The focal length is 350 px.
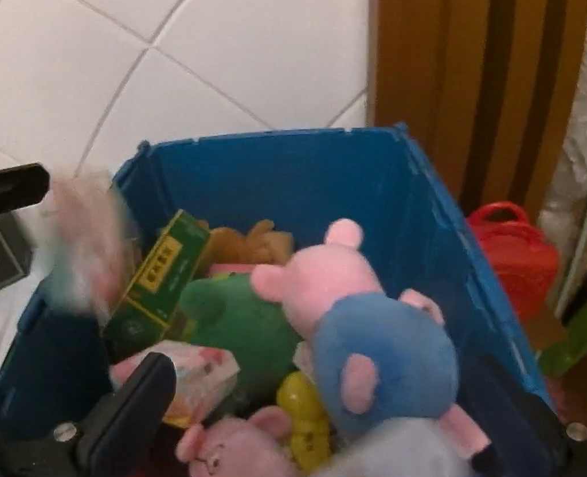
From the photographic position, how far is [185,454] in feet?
0.706

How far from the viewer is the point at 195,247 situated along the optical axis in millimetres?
410

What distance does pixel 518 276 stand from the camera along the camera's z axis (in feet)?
2.130

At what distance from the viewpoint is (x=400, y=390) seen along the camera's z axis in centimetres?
16.3

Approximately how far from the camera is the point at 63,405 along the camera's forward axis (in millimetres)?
253

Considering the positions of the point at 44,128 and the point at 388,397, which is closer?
the point at 388,397

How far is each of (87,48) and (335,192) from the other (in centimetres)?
60.3

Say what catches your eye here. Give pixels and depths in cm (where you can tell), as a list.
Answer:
- blue crate (420, 205): 38.0 cm
- green box (160, 274): 35.0 cm
- red basket (517, 251): 64.4 cm
- white bottle (386, 469)

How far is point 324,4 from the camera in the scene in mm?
591

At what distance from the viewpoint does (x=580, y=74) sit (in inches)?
22.13

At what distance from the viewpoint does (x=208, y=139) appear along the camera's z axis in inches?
20.32

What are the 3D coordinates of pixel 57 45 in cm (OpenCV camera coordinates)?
(-51.5, -41.5, 55.1)

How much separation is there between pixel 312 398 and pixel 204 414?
0.094 m

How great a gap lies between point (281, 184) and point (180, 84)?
1.111ft

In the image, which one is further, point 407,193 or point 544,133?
point 544,133

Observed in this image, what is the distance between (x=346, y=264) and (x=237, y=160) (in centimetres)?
33.3

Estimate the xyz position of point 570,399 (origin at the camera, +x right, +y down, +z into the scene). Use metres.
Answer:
(1.050, 0.613, 0.942)

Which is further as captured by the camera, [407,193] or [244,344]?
[407,193]
